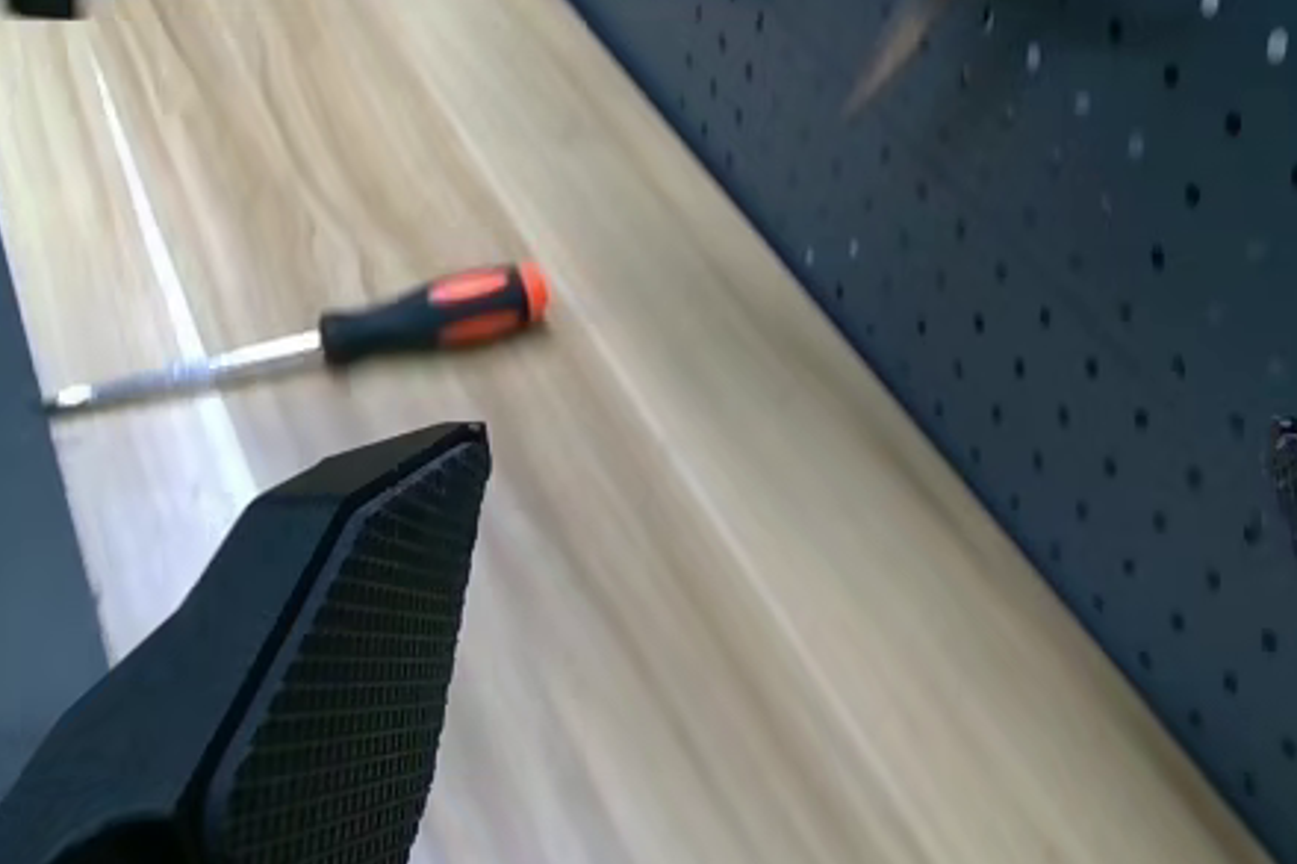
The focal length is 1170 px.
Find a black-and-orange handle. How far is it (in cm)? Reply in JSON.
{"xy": [484, 305], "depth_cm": 44.4}
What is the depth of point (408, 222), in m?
0.497
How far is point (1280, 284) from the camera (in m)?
0.302
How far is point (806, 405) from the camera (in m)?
0.464
